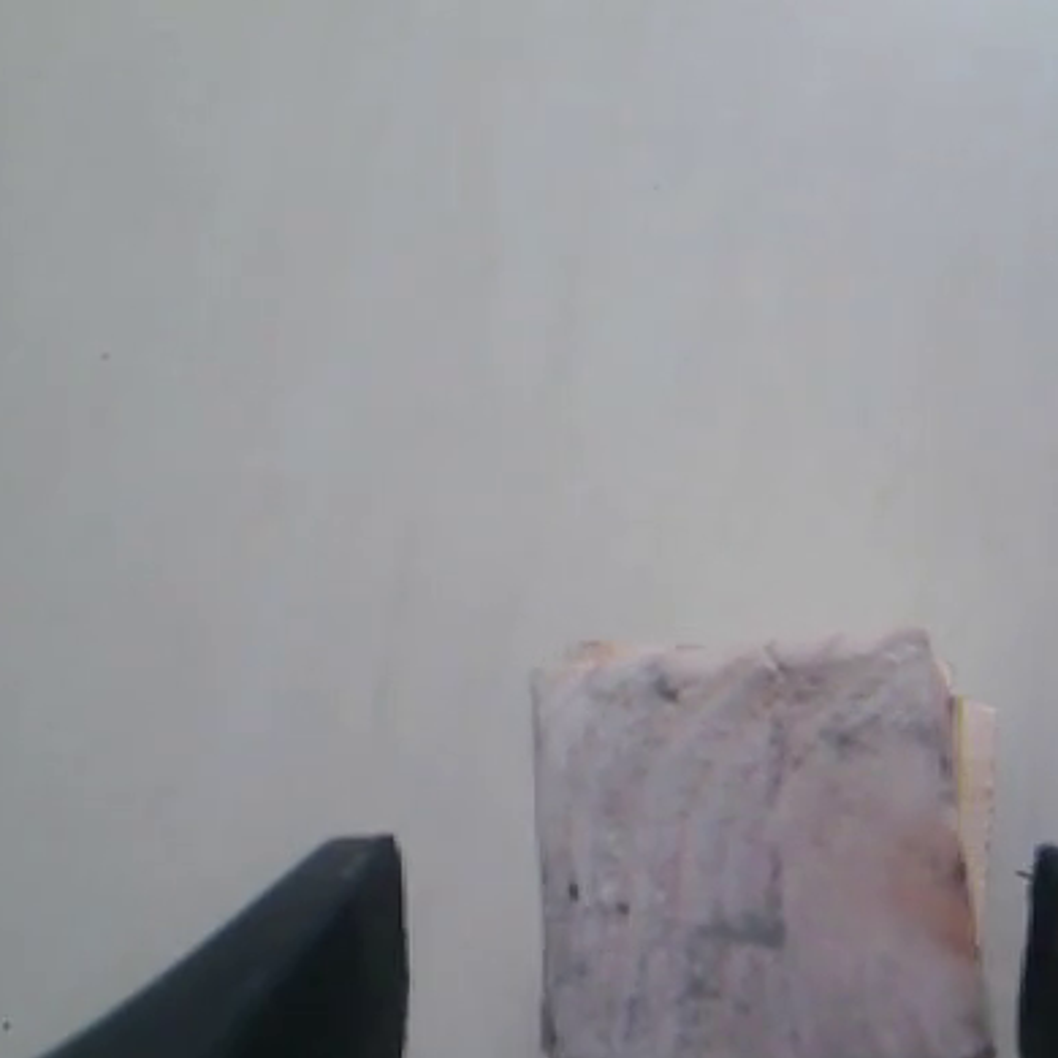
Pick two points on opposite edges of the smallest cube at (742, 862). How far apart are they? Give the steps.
Physical size ≈ 3.9 cm
Edges: (544, 871), (961, 853)
Size in pixels = √((961 - 544)² + (871 - 853)²) = 417 px
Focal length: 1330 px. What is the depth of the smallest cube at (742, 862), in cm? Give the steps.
Distance from the camera = focal length · physical size / size in pixels = 1330 · 3.9 / 417 = 12.4 cm
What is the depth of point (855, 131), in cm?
40.0
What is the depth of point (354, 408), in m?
0.391
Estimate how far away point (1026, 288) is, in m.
0.382
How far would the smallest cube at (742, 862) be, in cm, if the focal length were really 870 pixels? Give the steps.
Distance from the camera = focal length · physical size / size in pixels = 870 · 3.9 / 417 = 8.1 cm
